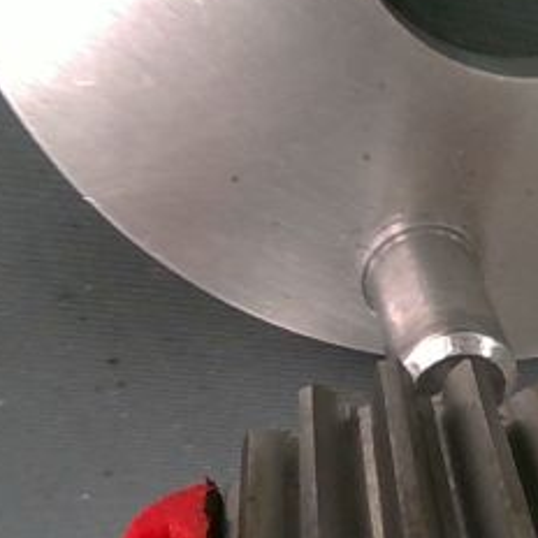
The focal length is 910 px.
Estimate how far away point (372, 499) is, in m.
0.080
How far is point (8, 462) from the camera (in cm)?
14.9
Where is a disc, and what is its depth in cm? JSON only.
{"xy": [179, 45], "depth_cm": 10.3}
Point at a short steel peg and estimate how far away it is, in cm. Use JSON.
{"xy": [432, 302], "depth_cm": 10.9}
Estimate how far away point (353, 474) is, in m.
0.084
